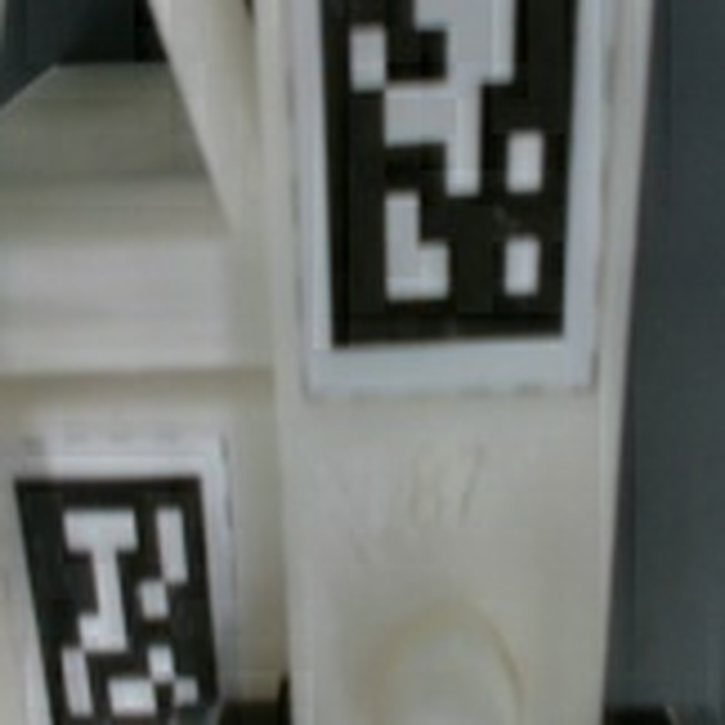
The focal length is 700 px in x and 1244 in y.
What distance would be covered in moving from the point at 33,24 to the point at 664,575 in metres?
0.177

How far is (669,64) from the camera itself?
0.159 meters

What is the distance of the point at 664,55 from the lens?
0.159 metres

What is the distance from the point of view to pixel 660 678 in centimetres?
19.8

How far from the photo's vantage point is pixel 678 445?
0.181m

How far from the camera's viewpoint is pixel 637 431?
0.593 feet

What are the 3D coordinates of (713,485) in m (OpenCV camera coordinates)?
(0.093, 0.018, 0.183)

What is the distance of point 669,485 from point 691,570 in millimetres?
17

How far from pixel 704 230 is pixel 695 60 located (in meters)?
0.024

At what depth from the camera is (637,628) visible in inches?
7.66

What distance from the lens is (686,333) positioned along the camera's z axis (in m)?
0.174

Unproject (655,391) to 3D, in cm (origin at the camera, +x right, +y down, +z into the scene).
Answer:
(7.5, 0.4, 17.8)

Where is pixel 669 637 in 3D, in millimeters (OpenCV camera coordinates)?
(86, 43, 194)

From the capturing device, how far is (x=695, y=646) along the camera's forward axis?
19.5 cm

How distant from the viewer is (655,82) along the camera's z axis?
16.0 cm
